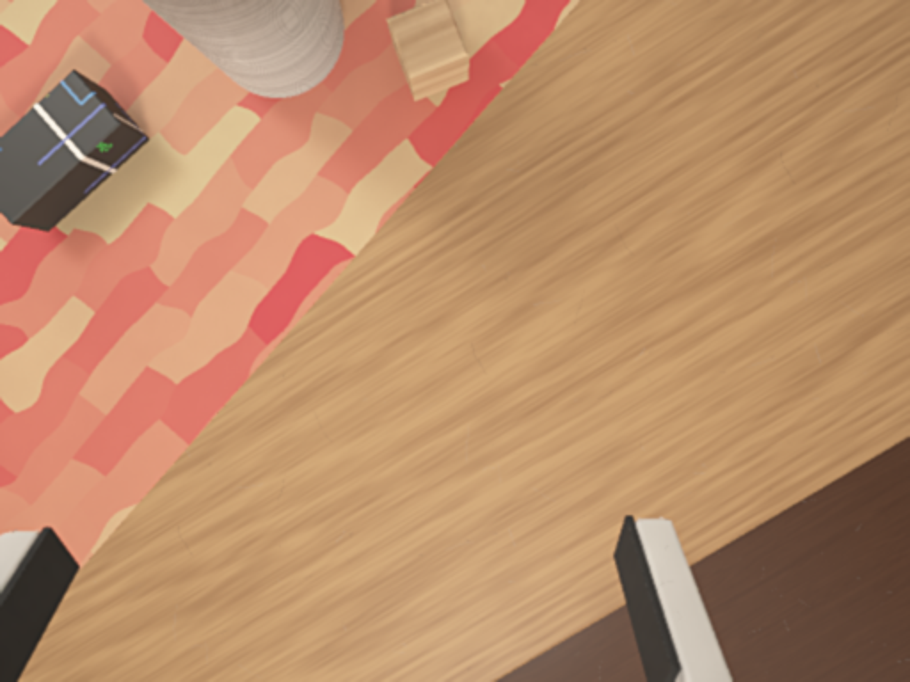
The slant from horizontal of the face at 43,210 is 90°.
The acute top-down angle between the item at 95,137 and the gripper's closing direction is 40°.
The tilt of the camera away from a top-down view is 3°.
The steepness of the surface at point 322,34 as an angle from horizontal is 87°.
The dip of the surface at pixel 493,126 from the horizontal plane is 0°.
